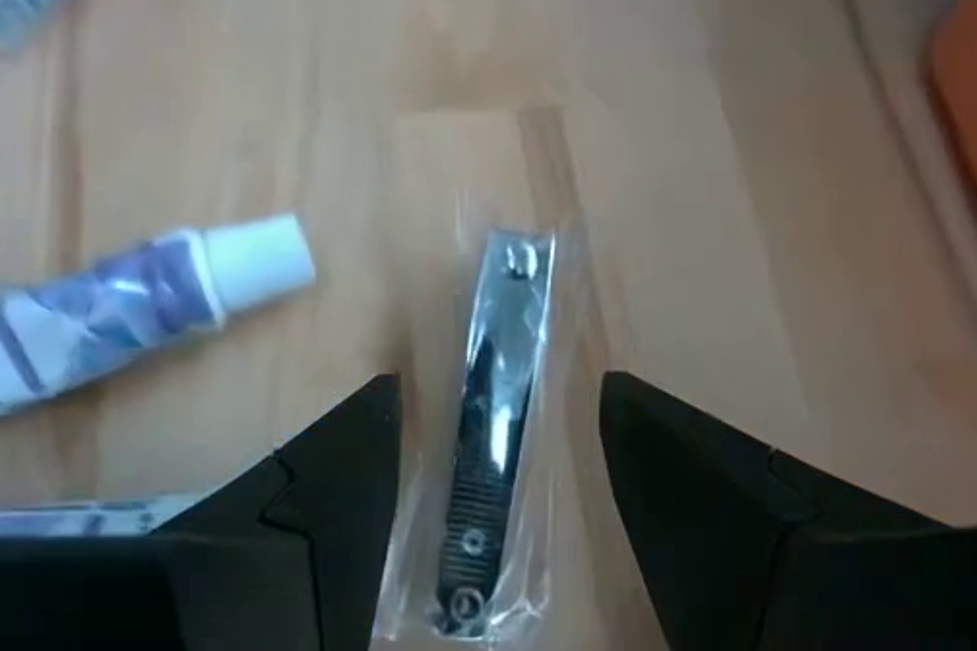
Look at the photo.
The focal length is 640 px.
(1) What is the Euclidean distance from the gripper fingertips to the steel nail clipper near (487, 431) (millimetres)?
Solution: Approx. 17 millimetres.
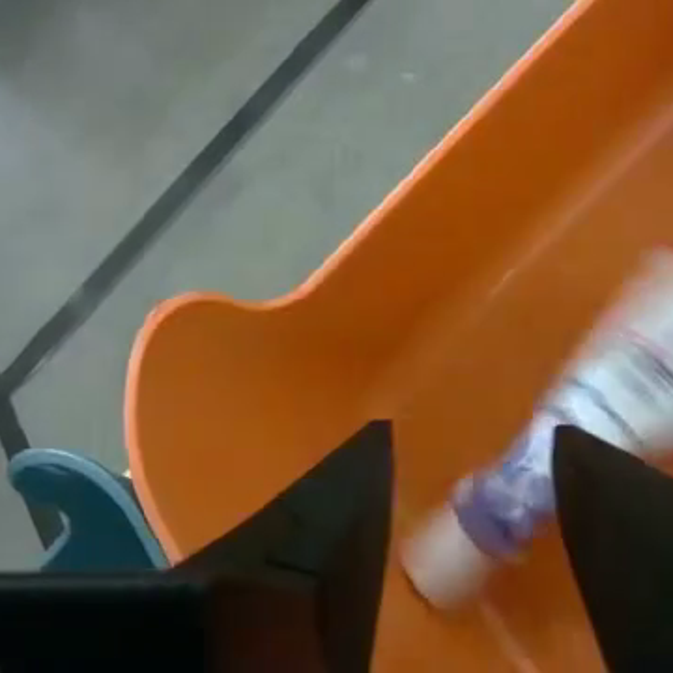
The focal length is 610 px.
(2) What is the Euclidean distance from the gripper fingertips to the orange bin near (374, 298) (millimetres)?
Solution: Approx. 59 millimetres.
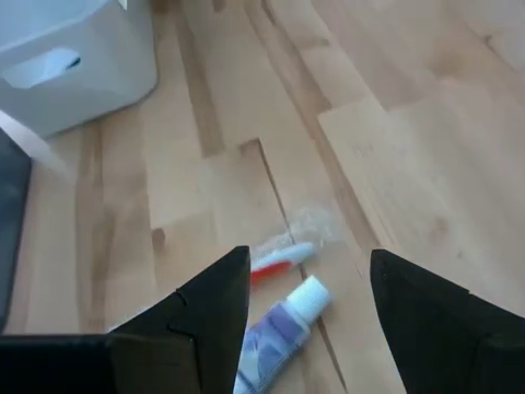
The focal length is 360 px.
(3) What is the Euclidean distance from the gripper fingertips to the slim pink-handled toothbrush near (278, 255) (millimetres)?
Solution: Approx. 87 millimetres.
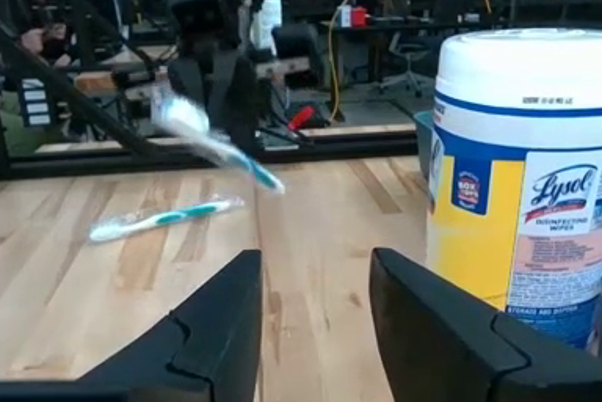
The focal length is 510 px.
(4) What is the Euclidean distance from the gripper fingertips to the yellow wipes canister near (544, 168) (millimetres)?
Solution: Approx. 125 millimetres.
